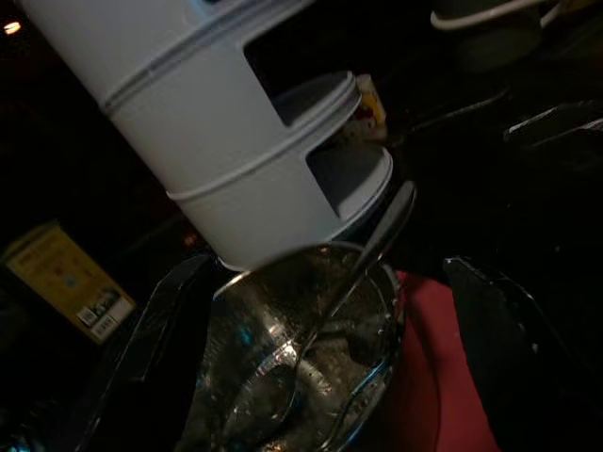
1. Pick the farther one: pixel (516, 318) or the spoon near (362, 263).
The spoon near (362, 263)
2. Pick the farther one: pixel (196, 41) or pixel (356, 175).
Pixel (356, 175)
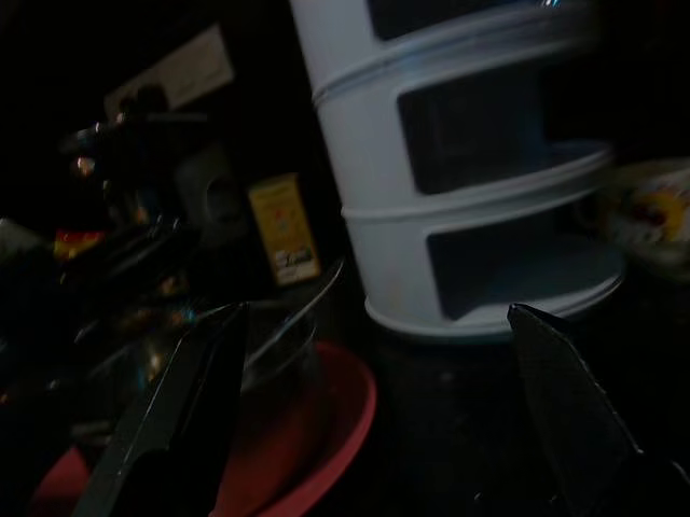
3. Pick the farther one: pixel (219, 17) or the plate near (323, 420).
Pixel (219, 17)
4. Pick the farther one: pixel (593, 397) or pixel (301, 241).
Pixel (301, 241)
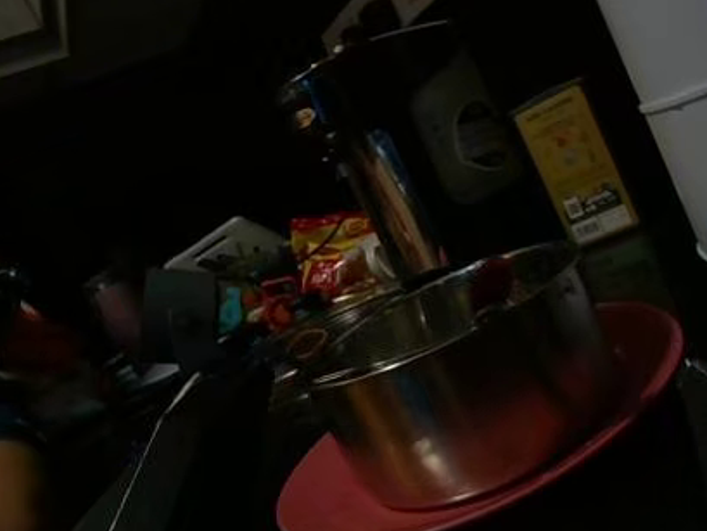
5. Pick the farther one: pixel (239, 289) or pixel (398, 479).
Pixel (239, 289)
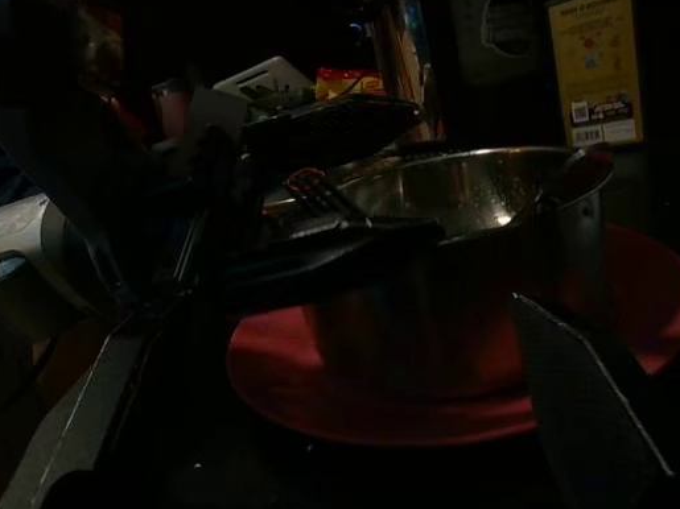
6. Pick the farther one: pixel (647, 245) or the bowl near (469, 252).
Pixel (647, 245)
